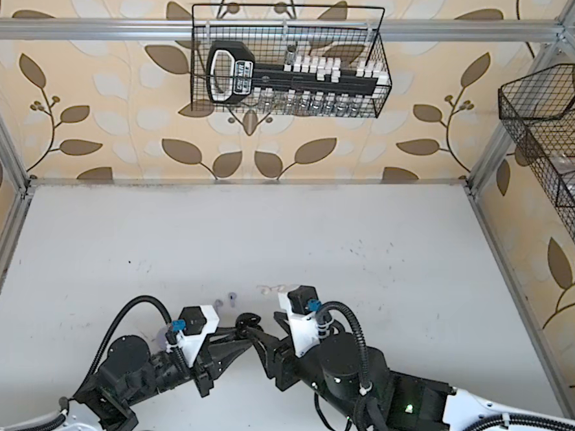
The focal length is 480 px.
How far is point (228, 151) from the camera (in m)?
1.184
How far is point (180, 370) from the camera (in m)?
0.689
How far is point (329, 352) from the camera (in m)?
0.555
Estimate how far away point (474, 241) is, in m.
1.109
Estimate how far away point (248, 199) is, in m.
1.242
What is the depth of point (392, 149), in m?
1.182
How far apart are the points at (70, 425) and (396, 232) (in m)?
0.858
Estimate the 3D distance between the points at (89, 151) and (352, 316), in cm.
88.3
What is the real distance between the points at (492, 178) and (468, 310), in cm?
41.0
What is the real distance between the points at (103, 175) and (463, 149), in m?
0.913
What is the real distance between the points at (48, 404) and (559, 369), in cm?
97.2
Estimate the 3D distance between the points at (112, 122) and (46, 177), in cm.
27.6
